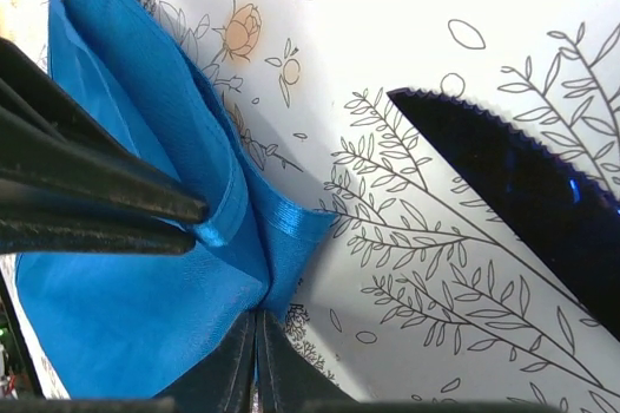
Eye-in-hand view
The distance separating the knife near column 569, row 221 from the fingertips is 3.5 inches.
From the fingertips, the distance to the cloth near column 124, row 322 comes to 5.5 inches.
